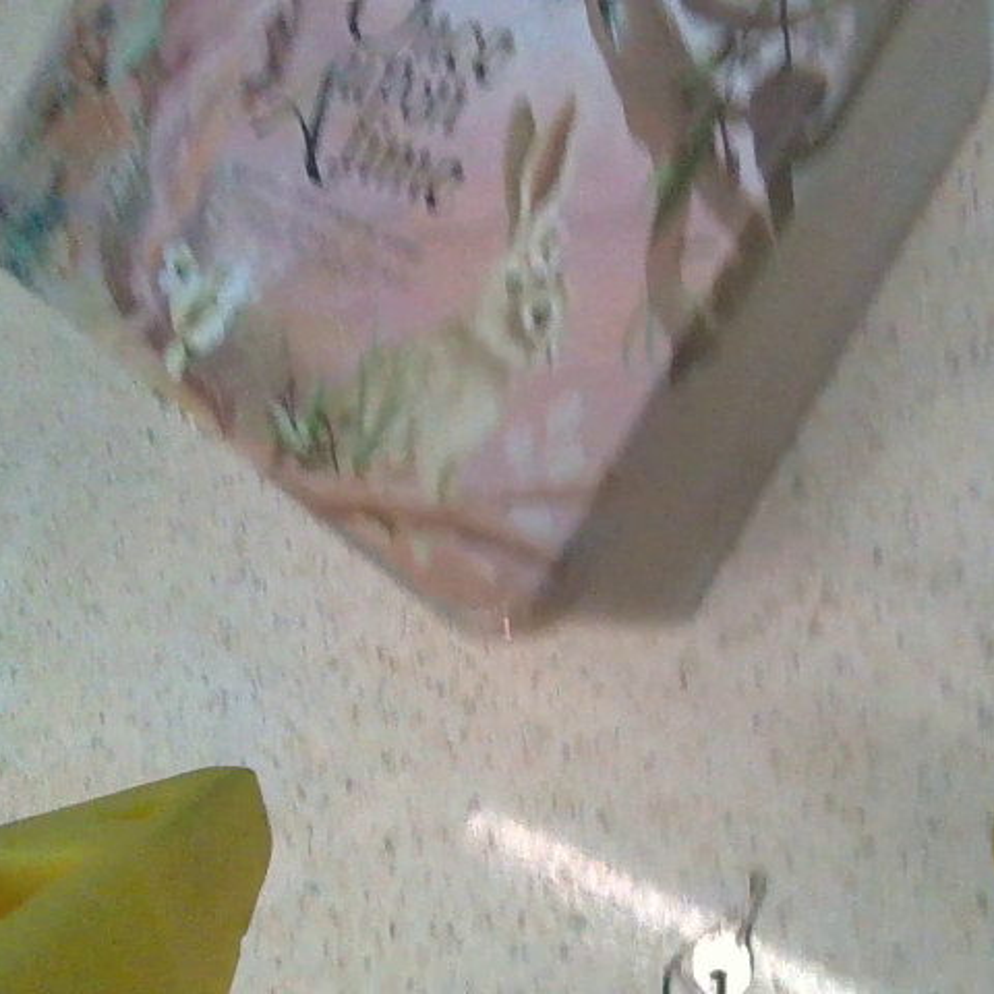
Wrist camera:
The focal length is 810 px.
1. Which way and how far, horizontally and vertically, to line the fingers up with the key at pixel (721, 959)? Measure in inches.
right by 1.0 inches, down by 4.7 inches
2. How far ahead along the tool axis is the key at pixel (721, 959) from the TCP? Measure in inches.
2.4 inches
